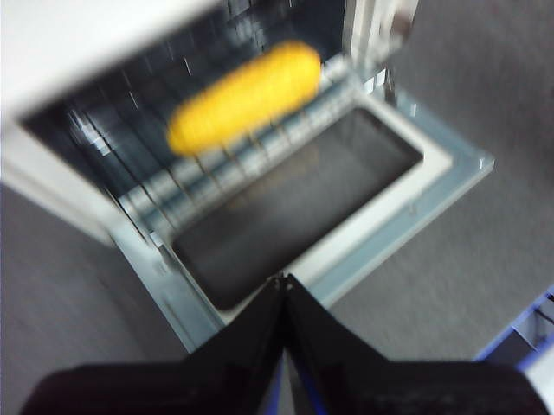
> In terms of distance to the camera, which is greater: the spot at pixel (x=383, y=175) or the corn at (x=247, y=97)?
The spot at pixel (x=383, y=175) is deeper.
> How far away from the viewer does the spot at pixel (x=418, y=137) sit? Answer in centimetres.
Depth: 36.9 cm.
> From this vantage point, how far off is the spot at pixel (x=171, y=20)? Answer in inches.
Maybe 8.2 in.
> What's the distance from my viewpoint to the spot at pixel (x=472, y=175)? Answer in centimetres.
The camera is 33.3 cm from the spot at pixel (x=472, y=175).
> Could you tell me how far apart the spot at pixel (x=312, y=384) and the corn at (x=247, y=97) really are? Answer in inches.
The distance is about 9.9 in.
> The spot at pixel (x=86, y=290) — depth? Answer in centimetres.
Around 35.4 cm.
